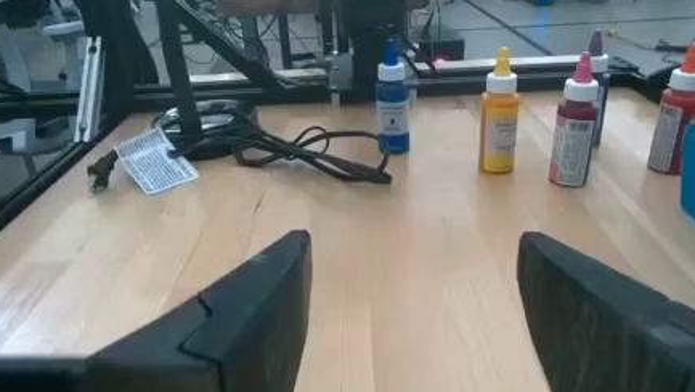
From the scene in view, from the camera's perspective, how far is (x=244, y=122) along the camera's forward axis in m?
0.578

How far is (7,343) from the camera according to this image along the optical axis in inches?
13.00

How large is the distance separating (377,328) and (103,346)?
0.169 meters

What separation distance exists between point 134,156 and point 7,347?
26.3 cm

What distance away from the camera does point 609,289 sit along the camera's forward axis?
76mm

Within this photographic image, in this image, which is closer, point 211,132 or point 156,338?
point 156,338

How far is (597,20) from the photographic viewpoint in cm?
342.4

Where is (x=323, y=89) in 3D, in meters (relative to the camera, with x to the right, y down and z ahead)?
(-0.033, -0.150, 0.724)

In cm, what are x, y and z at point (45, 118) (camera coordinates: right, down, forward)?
(-44.8, -11.6, 77.9)

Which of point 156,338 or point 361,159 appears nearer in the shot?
point 156,338

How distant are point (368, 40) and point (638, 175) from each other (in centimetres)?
33.8

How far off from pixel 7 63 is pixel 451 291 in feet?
2.782

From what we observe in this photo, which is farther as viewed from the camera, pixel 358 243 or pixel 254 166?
pixel 254 166

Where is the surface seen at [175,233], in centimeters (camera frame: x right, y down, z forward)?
(-14.3, 3.1, 43.8)

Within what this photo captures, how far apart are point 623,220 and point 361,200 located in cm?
22.0

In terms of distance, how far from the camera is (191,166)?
55.7 cm

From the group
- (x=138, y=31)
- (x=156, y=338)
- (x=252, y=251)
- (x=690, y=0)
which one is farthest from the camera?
(x=690, y=0)

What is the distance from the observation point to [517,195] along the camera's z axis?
1.520 ft

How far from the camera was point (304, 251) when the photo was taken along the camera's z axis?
0.098m

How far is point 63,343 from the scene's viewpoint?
0.327m

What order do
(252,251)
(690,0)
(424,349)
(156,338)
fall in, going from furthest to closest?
(690,0), (252,251), (424,349), (156,338)

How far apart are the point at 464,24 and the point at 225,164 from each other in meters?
3.303

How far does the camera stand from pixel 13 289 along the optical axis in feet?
1.245
